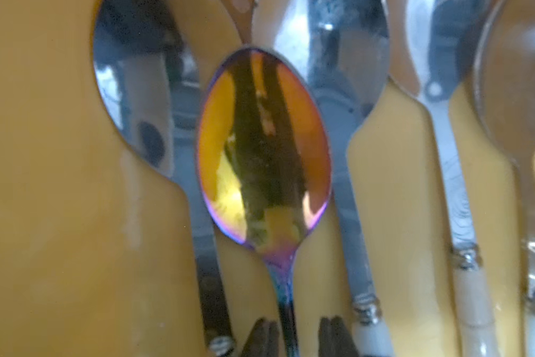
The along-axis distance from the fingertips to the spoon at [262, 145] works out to 0.011 metres.
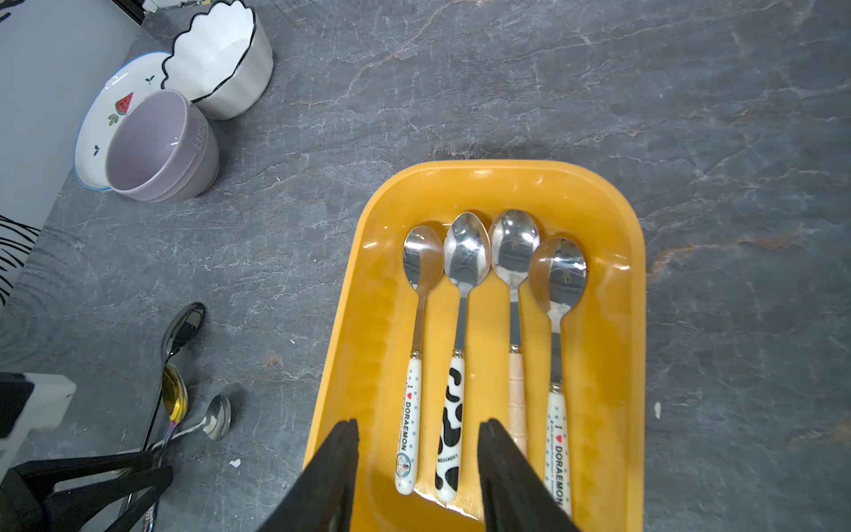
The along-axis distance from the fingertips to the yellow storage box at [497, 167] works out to 0.129 metres.
